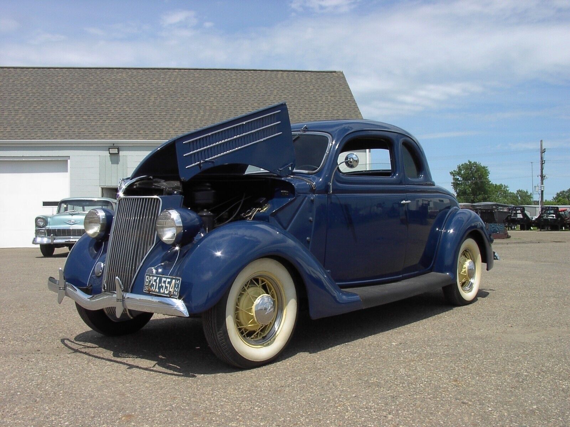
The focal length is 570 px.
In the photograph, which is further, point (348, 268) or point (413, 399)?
point (348, 268)

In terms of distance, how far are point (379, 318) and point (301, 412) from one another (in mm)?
2675

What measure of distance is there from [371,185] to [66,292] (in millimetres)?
2738

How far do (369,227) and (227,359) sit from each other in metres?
1.95

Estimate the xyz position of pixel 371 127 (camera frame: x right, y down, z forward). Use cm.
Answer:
(84, -84, 548)

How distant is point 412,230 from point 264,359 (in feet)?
7.80

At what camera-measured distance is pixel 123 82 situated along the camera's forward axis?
74.8 feet

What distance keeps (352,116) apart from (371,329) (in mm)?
17189

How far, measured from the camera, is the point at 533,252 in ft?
45.9

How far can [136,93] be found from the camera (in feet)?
72.8

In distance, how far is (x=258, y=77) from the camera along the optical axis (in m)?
23.8

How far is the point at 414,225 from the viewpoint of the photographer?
565 centimetres

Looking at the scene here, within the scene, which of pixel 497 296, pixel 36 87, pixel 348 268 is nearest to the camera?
pixel 348 268

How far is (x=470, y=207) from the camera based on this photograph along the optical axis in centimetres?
2330

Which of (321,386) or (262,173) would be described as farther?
(262,173)

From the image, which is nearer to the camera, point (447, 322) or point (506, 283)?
point (447, 322)

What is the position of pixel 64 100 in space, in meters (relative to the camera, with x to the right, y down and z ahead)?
(-8.33, -4.26, 21.44)

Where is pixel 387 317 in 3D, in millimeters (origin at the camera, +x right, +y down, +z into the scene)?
(1025, 1039, 5652)

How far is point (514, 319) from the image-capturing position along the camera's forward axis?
17.9ft

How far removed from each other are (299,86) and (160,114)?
230 inches

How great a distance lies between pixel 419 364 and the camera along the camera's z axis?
3.92m

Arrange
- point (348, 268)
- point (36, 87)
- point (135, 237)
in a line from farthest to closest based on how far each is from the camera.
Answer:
point (36, 87) > point (348, 268) > point (135, 237)

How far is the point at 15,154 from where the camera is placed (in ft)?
63.2
